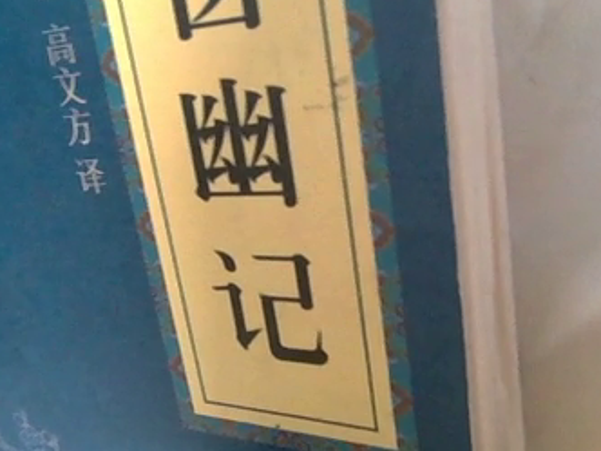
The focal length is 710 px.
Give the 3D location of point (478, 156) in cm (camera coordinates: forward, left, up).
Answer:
(7.9, -2.0, 0.8)

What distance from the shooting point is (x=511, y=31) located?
0.08 meters

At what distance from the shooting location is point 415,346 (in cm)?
7.8

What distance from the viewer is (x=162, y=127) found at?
86 millimetres

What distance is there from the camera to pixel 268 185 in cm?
8.1

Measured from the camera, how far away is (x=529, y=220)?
3.47 inches

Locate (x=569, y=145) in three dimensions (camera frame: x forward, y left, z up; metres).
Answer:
(0.083, -0.032, 0.010)

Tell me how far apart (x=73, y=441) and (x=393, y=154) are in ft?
0.23

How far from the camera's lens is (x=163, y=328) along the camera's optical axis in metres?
0.10

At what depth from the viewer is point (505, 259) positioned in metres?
0.09

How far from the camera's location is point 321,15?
0.07 meters

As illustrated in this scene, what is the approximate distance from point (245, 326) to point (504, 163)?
1.49 inches

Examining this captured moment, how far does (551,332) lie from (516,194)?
0.063ft

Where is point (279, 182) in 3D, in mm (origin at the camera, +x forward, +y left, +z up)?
(80, 2, 5)

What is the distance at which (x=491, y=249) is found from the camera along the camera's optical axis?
0.09m

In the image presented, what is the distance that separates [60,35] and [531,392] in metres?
0.08

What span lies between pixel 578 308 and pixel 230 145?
0.05 m

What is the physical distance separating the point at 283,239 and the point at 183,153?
0.62 inches
